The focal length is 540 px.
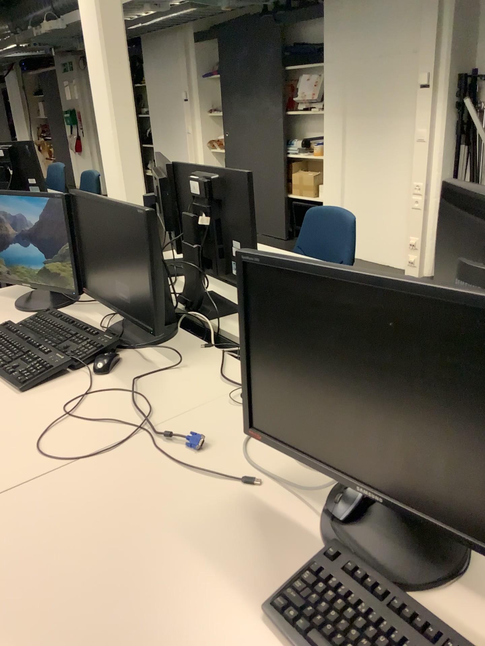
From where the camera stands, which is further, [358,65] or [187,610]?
[358,65]

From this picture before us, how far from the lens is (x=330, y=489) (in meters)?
1.01

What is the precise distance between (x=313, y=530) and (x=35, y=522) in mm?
513

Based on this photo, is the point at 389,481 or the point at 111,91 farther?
the point at 111,91

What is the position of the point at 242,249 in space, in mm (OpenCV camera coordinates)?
(2, -111, 900)

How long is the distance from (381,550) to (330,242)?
6.02ft

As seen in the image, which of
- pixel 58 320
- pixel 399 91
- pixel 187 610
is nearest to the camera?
pixel 187 610

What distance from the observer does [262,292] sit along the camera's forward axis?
90 centimetres

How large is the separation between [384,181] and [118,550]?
4.09 m

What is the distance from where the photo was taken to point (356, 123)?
4.53 metres

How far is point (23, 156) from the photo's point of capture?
379cm

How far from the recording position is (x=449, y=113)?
3943 millimetres

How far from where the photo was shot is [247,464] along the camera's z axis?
1125 millimetres

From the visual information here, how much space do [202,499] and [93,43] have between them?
3247 millimetres

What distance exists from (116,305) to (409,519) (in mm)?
1091

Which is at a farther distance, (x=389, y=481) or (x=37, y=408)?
(x=37, y=408)

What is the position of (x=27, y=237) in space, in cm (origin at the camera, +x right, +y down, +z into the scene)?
(-81, -30, 202)

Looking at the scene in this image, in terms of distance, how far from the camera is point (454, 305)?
2.16 ft

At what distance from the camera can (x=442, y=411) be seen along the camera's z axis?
2.36 feet

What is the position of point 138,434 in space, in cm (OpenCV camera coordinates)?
(-24, 27, 125)

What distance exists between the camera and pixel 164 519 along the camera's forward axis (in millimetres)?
987

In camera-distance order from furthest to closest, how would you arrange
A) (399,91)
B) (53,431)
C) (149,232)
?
1. (399,91)
2. (149,232)
3. (53,431)

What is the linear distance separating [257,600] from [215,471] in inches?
12.9
